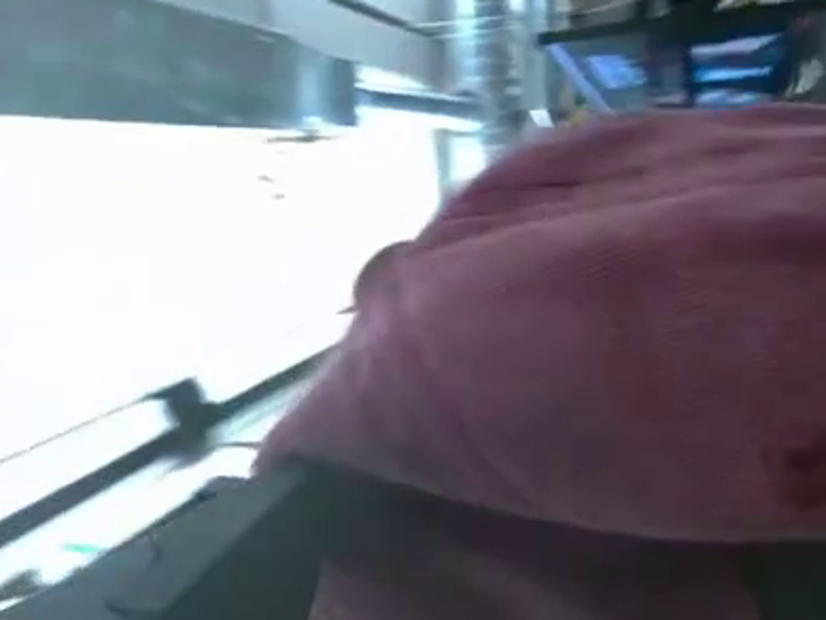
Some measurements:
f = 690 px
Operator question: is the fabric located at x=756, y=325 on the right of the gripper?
Yes

